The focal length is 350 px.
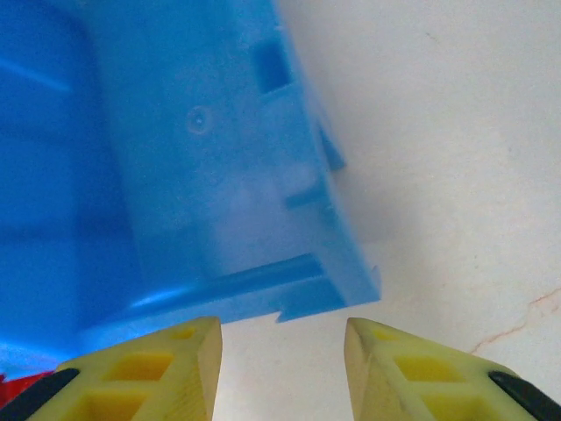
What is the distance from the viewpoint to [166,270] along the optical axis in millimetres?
208

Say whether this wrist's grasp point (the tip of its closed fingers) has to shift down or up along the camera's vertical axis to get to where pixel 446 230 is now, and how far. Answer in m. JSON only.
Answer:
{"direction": "up", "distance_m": 0.024}

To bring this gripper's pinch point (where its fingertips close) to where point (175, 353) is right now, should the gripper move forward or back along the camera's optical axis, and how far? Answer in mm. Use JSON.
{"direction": "back", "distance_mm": 23}

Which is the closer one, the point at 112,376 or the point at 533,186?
the point at 112,376

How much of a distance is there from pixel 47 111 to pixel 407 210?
20.8 centimetres

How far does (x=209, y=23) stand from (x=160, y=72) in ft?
0.138

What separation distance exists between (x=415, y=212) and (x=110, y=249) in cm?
17.4

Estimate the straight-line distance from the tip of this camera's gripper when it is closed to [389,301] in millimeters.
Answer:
97

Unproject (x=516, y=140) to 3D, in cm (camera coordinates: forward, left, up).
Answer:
(15.9, -11.1, 3.2)

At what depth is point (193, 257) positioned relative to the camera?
203mm

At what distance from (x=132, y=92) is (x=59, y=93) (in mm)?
42

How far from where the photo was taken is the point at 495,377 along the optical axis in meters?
0.062

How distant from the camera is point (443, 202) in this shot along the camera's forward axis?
167 millimetres

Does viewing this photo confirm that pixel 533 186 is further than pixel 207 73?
No

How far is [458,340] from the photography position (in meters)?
0.164

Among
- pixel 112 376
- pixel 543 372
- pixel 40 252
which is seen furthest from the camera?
pixel 40 252

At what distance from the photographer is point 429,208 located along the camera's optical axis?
169mm

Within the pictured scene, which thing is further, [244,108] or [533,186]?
[244,108]

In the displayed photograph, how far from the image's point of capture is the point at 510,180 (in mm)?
159

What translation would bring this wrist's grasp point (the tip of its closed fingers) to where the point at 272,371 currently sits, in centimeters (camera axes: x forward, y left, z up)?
(9.6, 0.5, -5.6)

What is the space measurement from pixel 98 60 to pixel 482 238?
0.831ft

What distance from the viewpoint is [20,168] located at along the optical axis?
17.6 centimetres

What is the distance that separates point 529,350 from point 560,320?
0.74 inches

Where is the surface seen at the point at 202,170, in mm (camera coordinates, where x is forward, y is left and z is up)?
(203, 45, 23)

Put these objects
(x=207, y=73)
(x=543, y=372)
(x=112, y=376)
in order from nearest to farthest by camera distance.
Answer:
(x=112, y=376) → (x=543, y=372) → (x=207, y=73)

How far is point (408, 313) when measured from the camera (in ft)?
0.559

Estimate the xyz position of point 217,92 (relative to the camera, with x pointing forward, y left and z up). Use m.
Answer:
(0.201, 0.036, 0.069)
